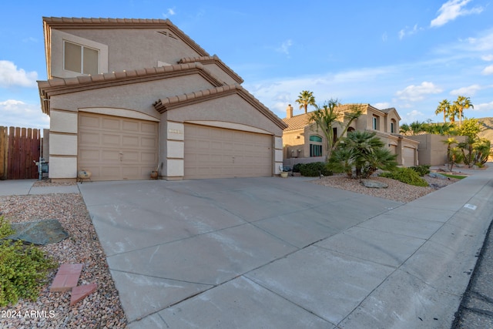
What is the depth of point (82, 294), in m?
2.813
